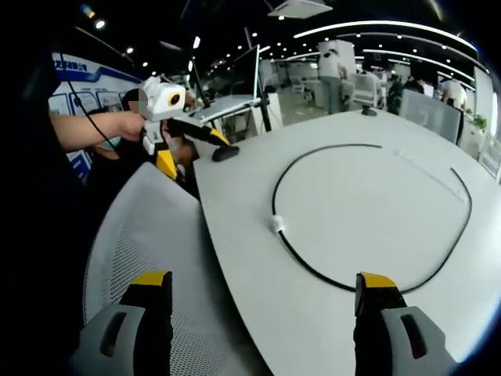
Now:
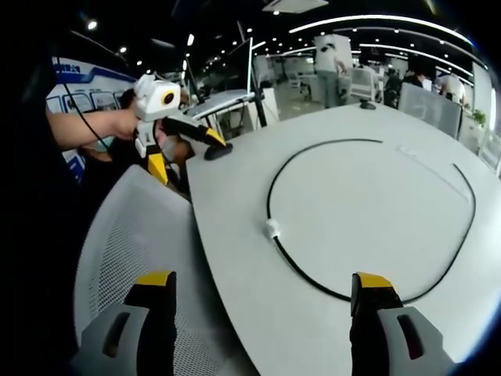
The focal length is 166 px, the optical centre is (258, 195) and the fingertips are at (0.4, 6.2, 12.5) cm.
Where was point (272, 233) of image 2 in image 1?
[277, 227]
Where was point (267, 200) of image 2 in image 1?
[272, 198]
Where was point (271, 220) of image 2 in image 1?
[276, 216]
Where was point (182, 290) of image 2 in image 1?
[188, 289]
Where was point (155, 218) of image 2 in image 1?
[165, 217]
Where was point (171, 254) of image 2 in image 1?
[179, 253]
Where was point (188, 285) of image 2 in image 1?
[195, 284]
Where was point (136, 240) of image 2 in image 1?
[147, 237]
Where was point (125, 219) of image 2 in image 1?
[136, 217]
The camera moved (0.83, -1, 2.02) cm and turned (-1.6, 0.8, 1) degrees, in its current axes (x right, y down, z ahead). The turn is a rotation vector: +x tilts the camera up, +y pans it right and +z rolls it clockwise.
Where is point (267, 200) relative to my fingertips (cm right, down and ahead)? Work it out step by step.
In image 1: (272, 198)
Lens distortion: small
Corrected for the turn = (272, 198) rotated by (1.6, -0.8, -1) degrees = (270, 193)
Disparity in y = 193 − 200 = -7 px, too small to triangulate
Depth ≈ 31.4 cm
Right of the camera = (x − centre x) × depth / focal length = (267 − 258) × 31.4 / 166 = 1.7 cm
Down from the camera = (y − centre y) × depth / focal length = (200 − 195) × 31.4 / 166 = 0.9 cm
From the fingertips = (right, down, depth) − fingertips = (1.7, 0.9, 31.4) − (0.4, 6.2, 12.5) = (1.3, -5.3, 18.9) cm
Between the fingers? no
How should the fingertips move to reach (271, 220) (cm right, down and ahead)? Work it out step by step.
In image 1: (276, 216)
Lens distortion: small
Corrected for the turn = (276, 216) rotated by (1.6, -0.8, -1) degrees = (274, 211)
Disparity in y = 211 − 220 = -9 px, too small to triangulate
Depth ≈ 26.0 cm
Right of the camera = (x − centre x) × depth / focal length = (271 − 258) × 26.0 / 166 = 2.0 cm
Down from the camera = (y − centre y) × depth / focal length = (220 − 195) × 26.0 / 166 = 3.9 cm
From the fingertips = (right, down, depth) − fingertips = (2.0, 3.9, 26.0) − (0.4, 6.2, 12.5) = (1.6, -2.3, 13.5) cm
Between the fingers? no
